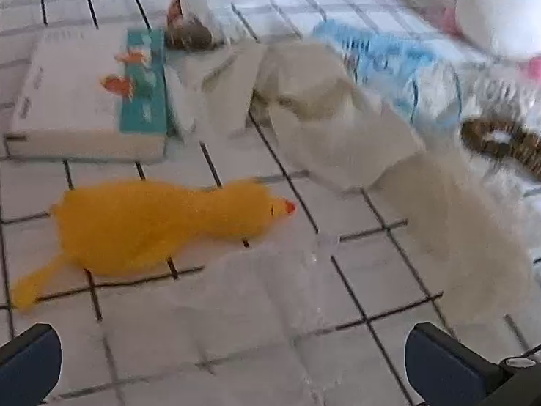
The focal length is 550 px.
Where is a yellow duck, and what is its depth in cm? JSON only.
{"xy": [119, 227], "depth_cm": 22.5}
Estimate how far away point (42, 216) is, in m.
0.257
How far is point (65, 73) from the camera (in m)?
0.302
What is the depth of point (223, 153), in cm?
30.7
